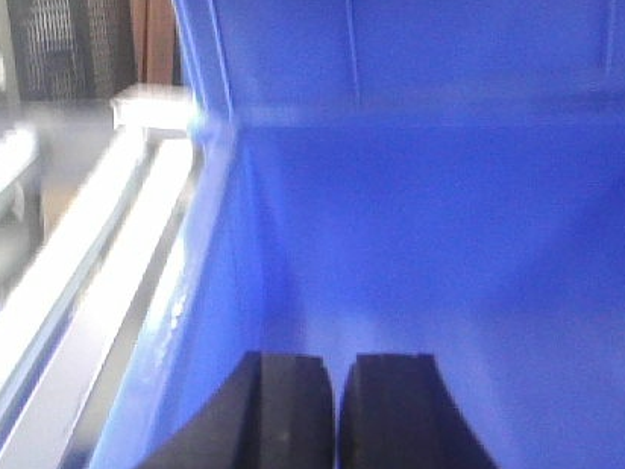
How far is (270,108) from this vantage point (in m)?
0.564

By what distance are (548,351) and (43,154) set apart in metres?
0.703

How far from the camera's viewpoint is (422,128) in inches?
21.69

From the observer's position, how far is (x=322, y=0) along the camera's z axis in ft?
1.745

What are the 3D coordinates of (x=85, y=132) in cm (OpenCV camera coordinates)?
(-29.5, -13.2, 97.7)

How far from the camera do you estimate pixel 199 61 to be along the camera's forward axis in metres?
0.552

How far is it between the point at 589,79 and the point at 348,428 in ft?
1.669

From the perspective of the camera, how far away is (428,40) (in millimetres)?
543

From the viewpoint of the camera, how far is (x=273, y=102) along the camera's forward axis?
56.1 centimetres

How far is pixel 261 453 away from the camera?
9.6 cm

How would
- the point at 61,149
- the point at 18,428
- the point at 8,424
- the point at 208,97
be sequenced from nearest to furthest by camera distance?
the point at 18,428 < the point at 8,424 < the point at 208,97 < the point at 61,149

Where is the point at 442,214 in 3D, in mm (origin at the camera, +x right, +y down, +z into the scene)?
(100, -15, 578)

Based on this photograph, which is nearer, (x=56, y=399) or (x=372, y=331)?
(x=56, y=399)

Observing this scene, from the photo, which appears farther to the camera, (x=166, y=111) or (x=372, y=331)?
(x=166, y=111)

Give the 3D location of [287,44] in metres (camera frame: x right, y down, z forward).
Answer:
(-0.018, -0.138, 0.544)

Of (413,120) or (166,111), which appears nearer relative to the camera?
(413,120)

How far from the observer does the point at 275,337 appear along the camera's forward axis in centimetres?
58.9

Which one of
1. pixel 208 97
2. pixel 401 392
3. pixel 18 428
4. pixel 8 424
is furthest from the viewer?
pixel 208 97

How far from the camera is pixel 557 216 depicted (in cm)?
57.6

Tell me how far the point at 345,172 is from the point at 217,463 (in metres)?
0.487

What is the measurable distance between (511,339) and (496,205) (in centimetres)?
10.4

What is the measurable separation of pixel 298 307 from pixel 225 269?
0.725 feet

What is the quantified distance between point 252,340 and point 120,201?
14.37 inches
